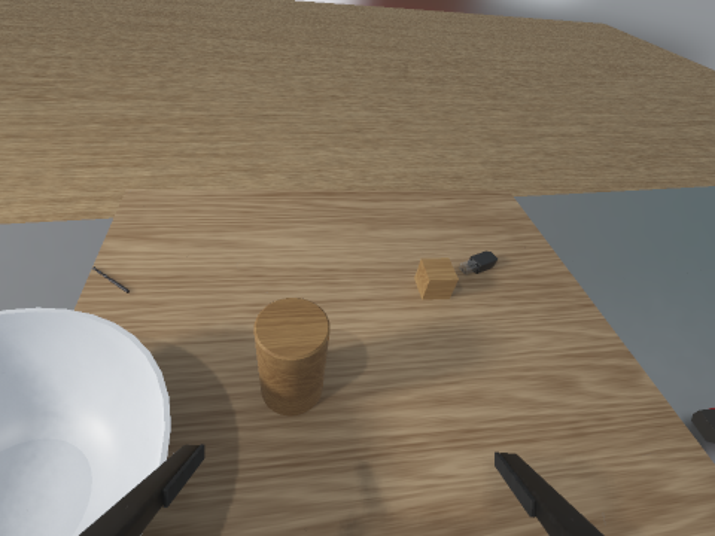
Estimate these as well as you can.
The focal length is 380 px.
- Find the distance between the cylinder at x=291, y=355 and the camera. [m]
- 0.217 m
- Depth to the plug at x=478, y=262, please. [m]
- 0.394 m
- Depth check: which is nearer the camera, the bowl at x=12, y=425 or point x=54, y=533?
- point x=54, y=533
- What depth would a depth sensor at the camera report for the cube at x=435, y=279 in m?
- 0.348 m
